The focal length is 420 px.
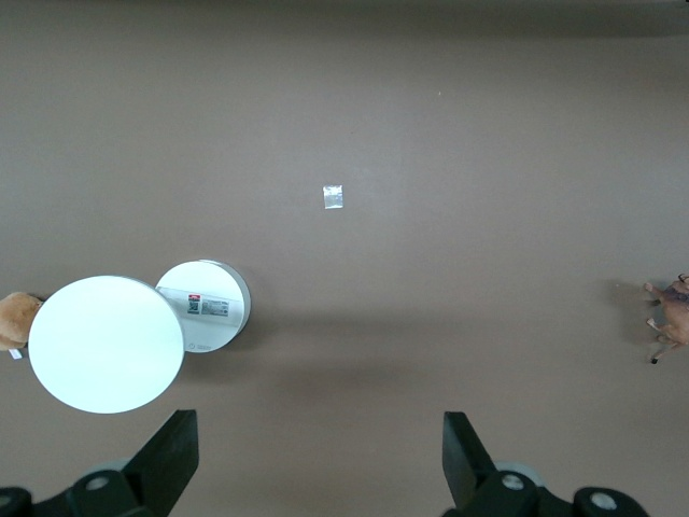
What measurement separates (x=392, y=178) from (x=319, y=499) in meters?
0.46

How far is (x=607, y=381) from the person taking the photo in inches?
22.79

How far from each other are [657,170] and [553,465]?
0.43m

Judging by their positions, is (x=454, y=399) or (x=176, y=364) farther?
(x=454, y=399)

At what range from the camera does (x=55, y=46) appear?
0.54 metres

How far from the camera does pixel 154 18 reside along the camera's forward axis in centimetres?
53.4

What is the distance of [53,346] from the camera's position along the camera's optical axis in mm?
335

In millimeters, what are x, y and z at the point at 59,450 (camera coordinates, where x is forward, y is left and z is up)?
(575, 401, -261)

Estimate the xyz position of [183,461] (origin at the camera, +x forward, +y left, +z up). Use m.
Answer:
(0.138, 0.055, -0.066)

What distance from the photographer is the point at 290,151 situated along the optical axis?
0.55m

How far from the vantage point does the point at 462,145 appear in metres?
0.55

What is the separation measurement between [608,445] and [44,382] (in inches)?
26.95

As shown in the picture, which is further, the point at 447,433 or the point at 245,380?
the point at 245,380

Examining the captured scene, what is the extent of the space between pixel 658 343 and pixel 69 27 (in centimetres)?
89.3

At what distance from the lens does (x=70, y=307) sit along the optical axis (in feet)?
1.09

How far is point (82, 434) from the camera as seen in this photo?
22.60 inches

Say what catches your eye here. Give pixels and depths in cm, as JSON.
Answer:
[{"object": "lion", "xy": [670, 318], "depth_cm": 53.8}]

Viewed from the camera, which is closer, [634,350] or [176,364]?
[176,364]
